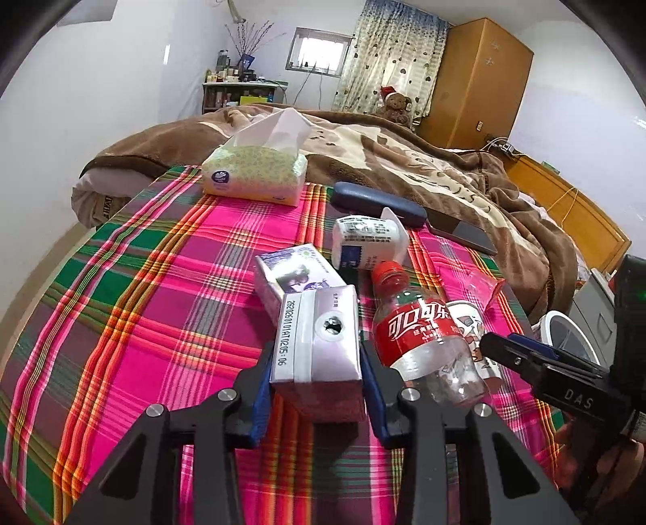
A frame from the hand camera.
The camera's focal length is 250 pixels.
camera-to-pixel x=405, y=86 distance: 71.6in
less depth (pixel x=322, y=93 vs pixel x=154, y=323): pixel x=154, y=323
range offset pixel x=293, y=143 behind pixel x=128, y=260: 4.1in
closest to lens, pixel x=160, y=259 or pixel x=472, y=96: pixel x=160, y=259
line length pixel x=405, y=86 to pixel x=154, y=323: 110.4in
